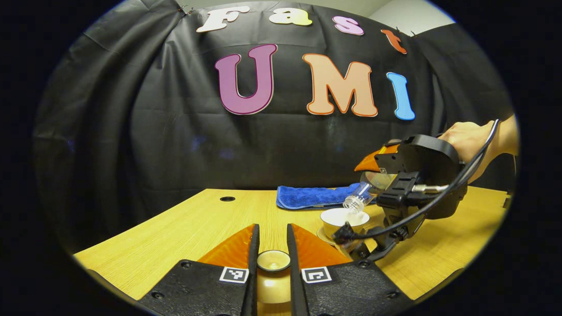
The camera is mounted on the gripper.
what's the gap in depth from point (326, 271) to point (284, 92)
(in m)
0.53
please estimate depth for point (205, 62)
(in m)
0.57
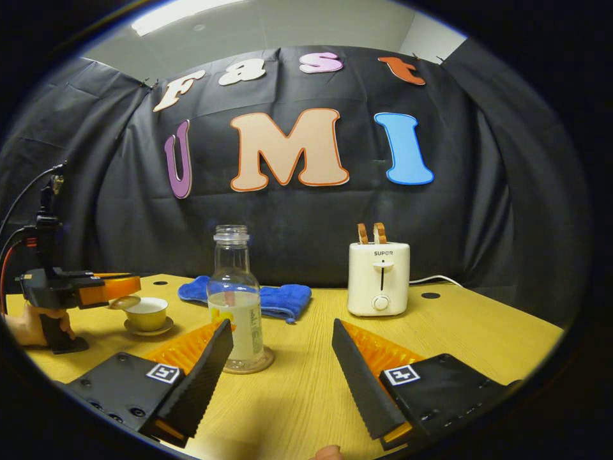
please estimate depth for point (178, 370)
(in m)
0.06
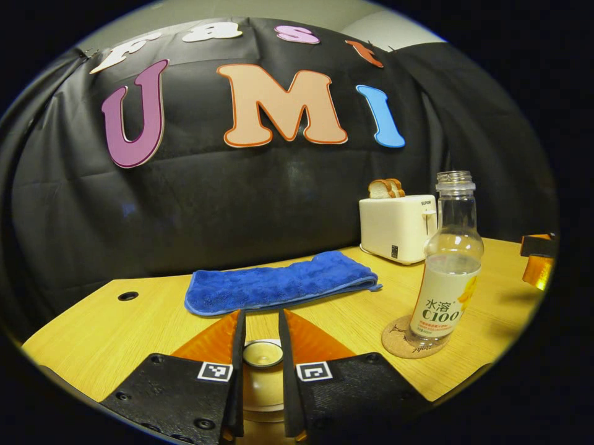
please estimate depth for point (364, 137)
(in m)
0.53
